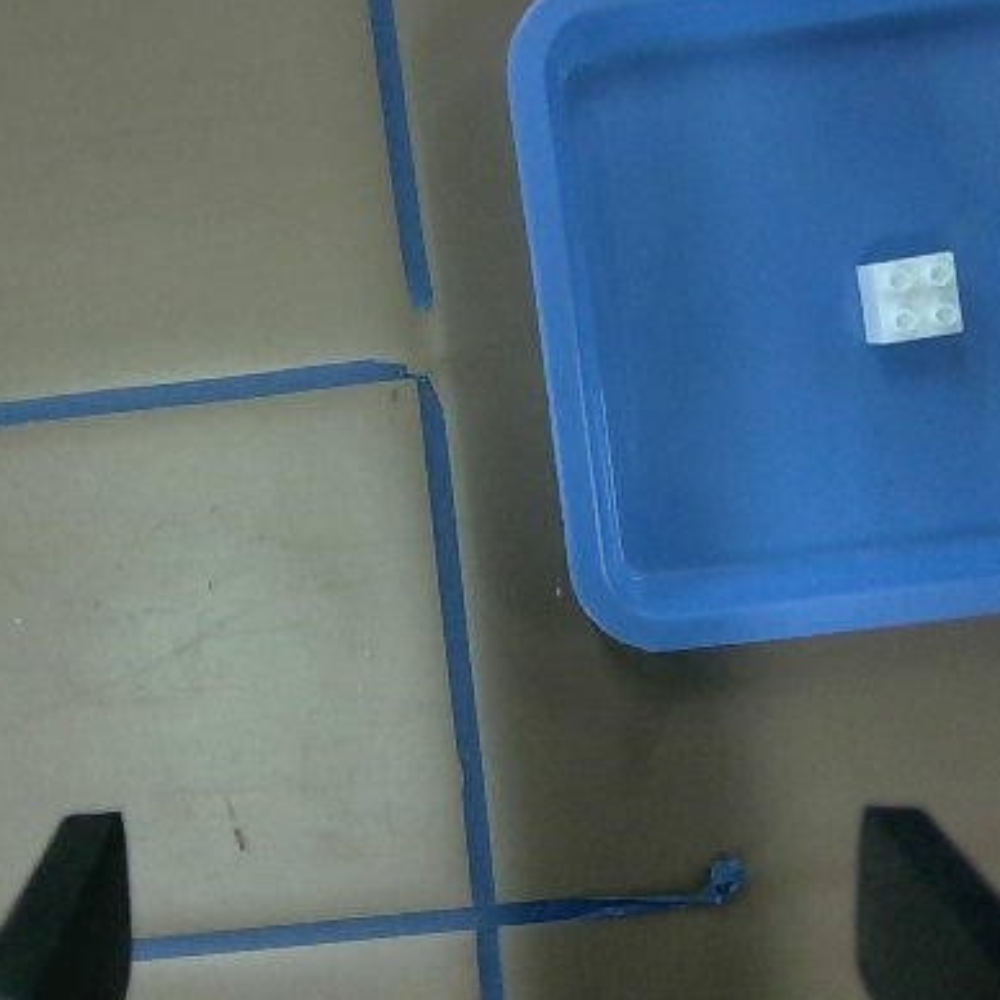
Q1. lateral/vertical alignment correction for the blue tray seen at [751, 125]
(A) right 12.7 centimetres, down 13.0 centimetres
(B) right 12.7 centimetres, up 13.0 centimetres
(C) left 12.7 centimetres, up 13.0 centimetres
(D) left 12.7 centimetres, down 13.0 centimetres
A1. B

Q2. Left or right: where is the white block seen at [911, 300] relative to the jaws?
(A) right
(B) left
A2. A

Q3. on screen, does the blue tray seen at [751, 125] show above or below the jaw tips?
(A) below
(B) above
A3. B

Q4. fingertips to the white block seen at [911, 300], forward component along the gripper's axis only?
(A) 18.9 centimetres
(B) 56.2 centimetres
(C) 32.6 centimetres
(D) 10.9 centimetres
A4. C

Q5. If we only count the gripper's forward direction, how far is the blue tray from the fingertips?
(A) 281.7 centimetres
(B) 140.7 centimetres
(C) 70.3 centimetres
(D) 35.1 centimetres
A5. D

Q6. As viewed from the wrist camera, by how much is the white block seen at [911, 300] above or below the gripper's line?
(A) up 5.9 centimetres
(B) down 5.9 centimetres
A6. A

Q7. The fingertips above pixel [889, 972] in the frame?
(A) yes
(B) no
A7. A

